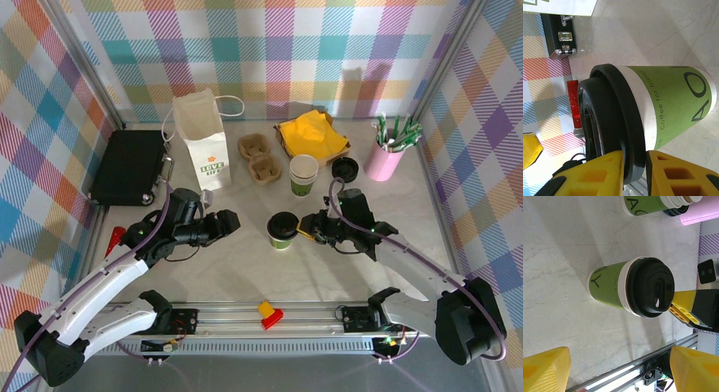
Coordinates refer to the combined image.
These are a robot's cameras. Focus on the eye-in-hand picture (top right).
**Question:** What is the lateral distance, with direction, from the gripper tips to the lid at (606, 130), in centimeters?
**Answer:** 1.7cm left.

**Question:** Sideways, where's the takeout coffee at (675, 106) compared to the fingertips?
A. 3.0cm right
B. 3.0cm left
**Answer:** A. 3.0cm right

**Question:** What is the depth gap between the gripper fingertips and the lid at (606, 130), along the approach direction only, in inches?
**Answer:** 0.3in.

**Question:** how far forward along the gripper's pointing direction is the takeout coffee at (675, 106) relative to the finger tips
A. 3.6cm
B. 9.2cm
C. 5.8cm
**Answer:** A. 3.6cm

